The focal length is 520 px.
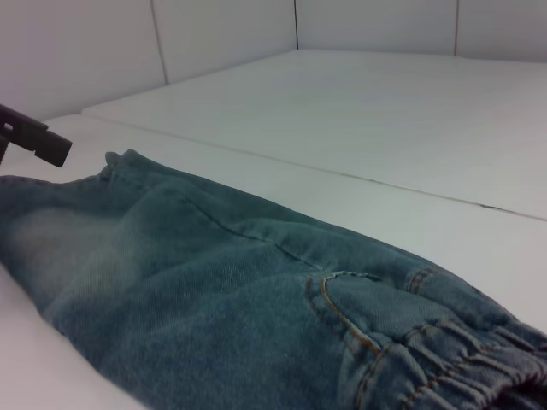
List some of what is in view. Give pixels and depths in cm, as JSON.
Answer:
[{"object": "shorts", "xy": [213, 290], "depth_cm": 31.7}]

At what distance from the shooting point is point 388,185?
1.611 feet

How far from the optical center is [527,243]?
37.8cm

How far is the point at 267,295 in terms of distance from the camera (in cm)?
26.6

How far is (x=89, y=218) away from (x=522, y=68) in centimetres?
77.0

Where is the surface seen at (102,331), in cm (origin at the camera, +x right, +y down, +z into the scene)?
(-10.1, 7.2, 29.9)

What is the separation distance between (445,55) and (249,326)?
901mm

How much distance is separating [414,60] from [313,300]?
886 millimetres

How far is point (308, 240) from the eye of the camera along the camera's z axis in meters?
0.368

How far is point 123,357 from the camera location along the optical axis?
281 mm

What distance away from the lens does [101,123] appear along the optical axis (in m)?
0.786

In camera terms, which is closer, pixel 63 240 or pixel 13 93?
pixel 63 240

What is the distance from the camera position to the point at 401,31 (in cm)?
104.7

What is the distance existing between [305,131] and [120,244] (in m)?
0.349

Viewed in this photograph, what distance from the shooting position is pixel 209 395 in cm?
24.5

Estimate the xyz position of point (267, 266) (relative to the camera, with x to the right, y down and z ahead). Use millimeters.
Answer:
(-8, 41, 347)

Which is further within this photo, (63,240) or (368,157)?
(368,157)

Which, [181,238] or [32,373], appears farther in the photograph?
[181,238]
